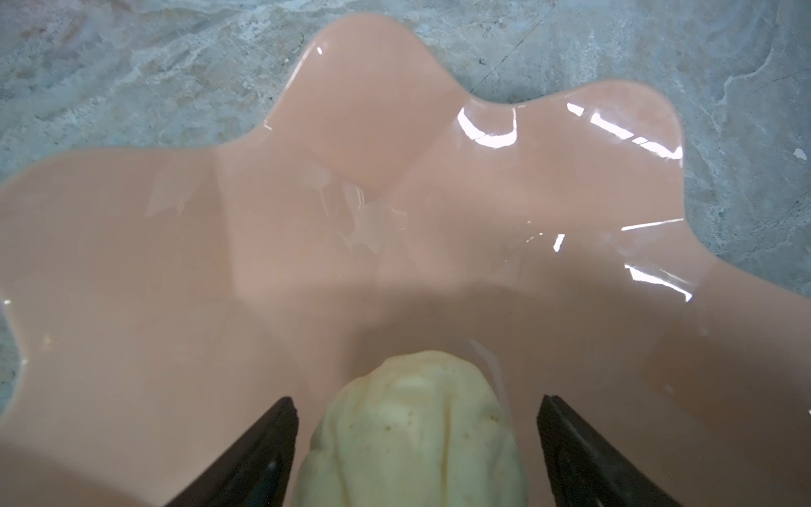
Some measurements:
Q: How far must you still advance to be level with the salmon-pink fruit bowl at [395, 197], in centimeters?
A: 5.1 cm
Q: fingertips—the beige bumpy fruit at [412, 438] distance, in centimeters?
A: 2.0 cm
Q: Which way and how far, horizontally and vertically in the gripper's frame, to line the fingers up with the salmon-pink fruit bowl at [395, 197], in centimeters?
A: left: 0.7 cm; up: 5.3 cm
